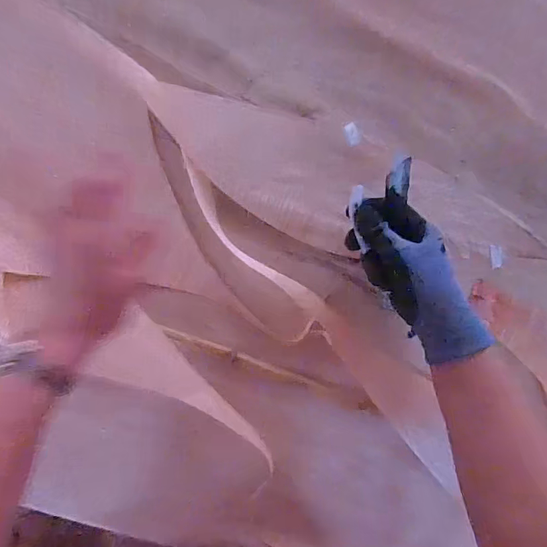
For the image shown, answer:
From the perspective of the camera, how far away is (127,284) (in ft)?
1.40

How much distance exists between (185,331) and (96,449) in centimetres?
15.4

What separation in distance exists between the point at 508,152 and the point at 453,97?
0.300 ft

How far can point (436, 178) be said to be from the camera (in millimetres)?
496

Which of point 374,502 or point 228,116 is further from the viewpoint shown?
point 374,502

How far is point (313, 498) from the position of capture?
1.632ft

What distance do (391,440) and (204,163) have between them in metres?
0.37

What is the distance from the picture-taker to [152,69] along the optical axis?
438 millimetres

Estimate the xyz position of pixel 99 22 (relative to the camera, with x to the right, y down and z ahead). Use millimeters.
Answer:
(-179, -258, 436)

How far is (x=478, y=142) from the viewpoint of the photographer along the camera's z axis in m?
0.49

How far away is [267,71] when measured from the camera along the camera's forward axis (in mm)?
467

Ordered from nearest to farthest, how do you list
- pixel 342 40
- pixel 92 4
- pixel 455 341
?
pixel 455 341 < pixel 92 4 < pixel 342 40

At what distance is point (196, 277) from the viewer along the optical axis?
45.7cm

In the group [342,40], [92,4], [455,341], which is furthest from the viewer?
[342,40]

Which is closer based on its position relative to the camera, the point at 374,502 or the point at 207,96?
the point at 207,96

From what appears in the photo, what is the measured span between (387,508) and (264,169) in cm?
41.9

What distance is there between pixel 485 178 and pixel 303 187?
0.22m

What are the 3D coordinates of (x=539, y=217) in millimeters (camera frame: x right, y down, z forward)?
(330, -69, 525)

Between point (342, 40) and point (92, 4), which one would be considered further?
point (342, 40)

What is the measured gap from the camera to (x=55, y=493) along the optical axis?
439mm

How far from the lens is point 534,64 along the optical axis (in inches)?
19.78

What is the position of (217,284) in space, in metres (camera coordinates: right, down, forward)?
(-0.061, 0.012, 0.464)

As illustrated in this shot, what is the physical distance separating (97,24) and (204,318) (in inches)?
12.73
